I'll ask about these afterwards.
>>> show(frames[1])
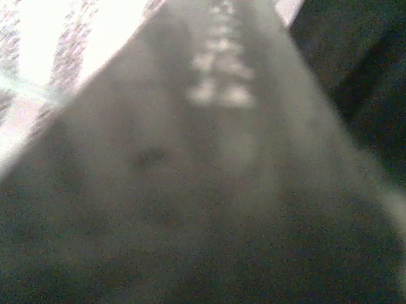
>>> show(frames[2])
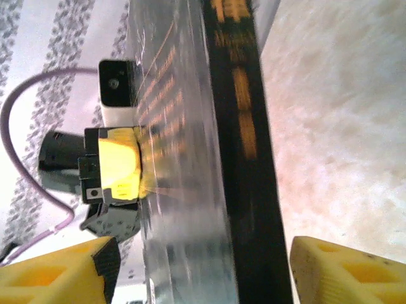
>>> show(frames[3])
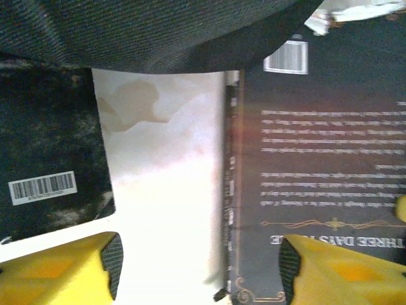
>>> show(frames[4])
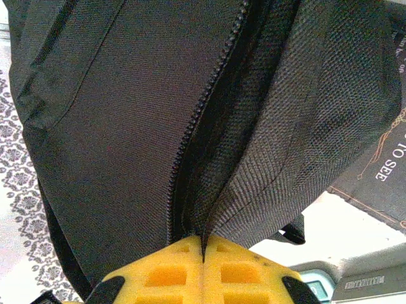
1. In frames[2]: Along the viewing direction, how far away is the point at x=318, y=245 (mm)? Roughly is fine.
81 millimetres.
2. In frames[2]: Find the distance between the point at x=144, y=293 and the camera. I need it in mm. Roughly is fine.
438 millimetres.
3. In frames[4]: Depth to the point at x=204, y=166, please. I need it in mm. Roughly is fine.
87 millimetres.
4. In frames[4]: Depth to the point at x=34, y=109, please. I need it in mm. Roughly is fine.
230 millimetres.
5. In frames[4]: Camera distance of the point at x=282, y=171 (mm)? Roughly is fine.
92 millimetres.
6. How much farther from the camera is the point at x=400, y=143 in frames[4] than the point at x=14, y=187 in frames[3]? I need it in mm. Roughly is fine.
56 millimetres.
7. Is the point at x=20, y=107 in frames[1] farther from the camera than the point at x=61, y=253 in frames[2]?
Yes.
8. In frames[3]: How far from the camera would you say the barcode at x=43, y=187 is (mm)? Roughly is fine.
111 millimetres.
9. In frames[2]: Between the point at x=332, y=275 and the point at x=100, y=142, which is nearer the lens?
The point at x=332, y=275.
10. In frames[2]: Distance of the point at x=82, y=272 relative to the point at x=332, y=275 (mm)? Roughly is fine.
67 millimetres.
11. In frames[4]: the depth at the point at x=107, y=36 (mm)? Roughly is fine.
176 millimetres.
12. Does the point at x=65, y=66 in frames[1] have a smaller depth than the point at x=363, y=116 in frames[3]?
No.
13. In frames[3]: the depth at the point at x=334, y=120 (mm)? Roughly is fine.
169 millimetres.
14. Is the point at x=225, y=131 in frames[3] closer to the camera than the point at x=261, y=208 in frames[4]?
No.
